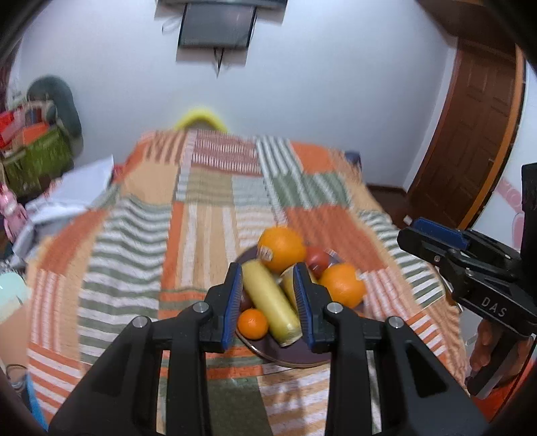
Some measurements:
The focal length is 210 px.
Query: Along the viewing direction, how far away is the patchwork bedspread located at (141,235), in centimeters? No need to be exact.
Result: The depth is 28 cm.
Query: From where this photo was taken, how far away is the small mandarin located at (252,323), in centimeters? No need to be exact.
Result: Its depth is about 19 cm.
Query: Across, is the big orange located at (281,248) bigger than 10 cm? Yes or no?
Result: no
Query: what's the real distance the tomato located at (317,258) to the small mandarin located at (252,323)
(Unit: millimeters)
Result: approx 125 mm
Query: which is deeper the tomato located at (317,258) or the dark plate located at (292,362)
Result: The tomato is the farther one.
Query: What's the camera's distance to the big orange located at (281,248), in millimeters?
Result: It's 239 mm away.
